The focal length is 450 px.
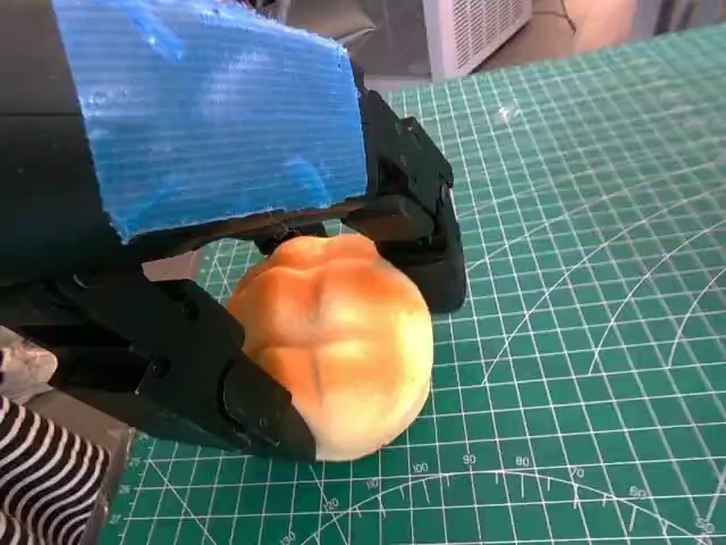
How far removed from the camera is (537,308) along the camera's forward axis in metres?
0.197

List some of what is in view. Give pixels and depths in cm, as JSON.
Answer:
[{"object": "round bread roll", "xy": [335, 341], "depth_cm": 9.2}]

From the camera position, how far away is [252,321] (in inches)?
3.76

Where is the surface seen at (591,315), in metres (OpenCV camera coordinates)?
(0.098, 0.017, 0.188)

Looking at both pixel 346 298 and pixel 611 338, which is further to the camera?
pixel 611 338

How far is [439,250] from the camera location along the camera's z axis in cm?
10.7

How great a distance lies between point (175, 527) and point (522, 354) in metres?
0.152

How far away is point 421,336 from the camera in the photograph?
97mm

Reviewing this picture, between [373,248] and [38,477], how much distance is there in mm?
390

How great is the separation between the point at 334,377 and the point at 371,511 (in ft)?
0.288

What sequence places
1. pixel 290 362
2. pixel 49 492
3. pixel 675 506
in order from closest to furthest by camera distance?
1. pixel 290 362
2. pixel 675 506
3. pixel 49 492

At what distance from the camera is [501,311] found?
7.87 inches

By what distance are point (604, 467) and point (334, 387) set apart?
0.112 m

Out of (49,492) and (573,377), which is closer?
(573,377)

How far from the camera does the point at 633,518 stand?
0.447 feet

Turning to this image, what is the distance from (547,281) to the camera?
205 mm

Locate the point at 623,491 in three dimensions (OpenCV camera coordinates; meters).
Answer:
(0.084, 0.069, 0.142)

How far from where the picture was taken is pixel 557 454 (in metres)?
0.153
